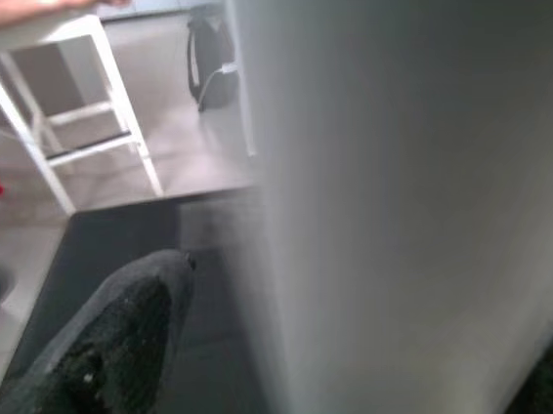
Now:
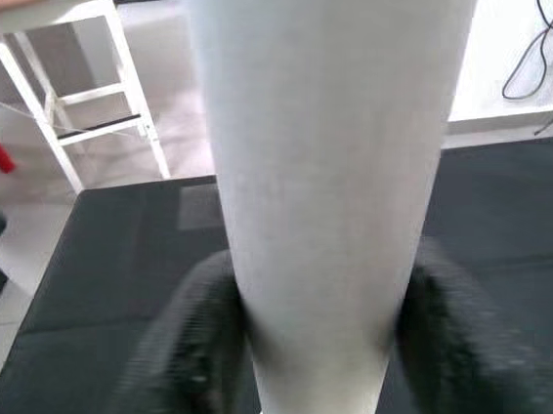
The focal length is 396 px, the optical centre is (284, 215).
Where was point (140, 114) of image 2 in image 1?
[130, 132]
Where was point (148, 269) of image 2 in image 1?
hidden
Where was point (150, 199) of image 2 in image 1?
[148, 219]
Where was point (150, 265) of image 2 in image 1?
hidden
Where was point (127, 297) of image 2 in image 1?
hidden
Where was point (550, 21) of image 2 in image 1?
hidden
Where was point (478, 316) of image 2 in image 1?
on the gripper
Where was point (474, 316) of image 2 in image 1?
on the gripper
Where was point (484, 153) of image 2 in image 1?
hidden
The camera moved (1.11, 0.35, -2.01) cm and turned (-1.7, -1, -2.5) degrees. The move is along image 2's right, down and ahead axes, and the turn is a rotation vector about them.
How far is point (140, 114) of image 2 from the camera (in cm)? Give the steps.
Match in image 1: (130, 132)
Lens distortion: small
Without the rotation = (130, 132) rotated by (1.7, 1, 2.5) degrees = (141, 114)
Parallax in x = 141 − 140 = 1 px, too small to triangulate
Depth by eye ≈ 127.4 cm
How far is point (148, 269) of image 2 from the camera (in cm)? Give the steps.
Match in image 1: hidden, so can't triangulate
Depth by eye ≈ 30.5 cm
